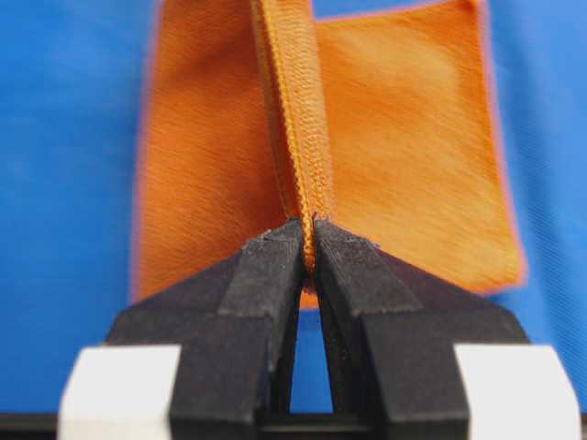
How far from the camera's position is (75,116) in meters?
0.28

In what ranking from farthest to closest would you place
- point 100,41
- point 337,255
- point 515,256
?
1. point 100,41
2. point 515,256
3. point 337,255

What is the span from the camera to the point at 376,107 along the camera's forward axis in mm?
250

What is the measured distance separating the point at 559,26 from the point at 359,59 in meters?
0.10

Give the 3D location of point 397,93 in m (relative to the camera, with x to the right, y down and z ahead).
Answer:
(0.050, -0.053, 0.253)

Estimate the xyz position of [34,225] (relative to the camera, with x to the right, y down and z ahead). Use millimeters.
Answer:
(-114, 4, 267)

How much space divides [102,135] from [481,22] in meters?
0.18

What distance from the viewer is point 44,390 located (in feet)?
0.80

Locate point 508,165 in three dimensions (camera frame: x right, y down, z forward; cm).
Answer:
(9.8, -2.2, 25.4)

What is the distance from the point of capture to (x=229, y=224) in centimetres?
22.0

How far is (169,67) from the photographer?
0.25 m

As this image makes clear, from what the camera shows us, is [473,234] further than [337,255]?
Yes

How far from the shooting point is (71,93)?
0.919ft

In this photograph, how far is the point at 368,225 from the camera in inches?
9.25

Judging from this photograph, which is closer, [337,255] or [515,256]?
[337,255]

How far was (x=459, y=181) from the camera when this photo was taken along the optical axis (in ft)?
0.79

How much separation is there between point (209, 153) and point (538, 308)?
5.75 inches

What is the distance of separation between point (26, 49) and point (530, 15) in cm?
24.6

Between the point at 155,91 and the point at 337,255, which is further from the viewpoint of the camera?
the point at 155,91

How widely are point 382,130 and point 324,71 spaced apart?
1.47 inches

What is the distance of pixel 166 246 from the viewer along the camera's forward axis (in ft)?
0.73

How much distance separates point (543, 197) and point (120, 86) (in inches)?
7.79

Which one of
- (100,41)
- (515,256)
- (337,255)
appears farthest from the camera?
(100,41)
